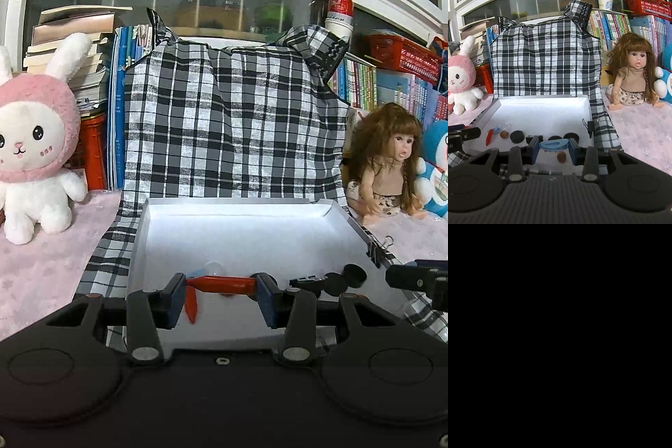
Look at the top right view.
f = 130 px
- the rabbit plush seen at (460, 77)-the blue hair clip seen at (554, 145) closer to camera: The blue hair clip
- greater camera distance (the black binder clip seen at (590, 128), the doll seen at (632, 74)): The doll
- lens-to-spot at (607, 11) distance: 36.0 cm
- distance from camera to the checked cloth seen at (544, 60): 41.0 cm
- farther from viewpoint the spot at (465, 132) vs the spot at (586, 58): The spot at (586, 58)
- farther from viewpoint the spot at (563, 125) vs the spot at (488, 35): The spot at (488, 35)
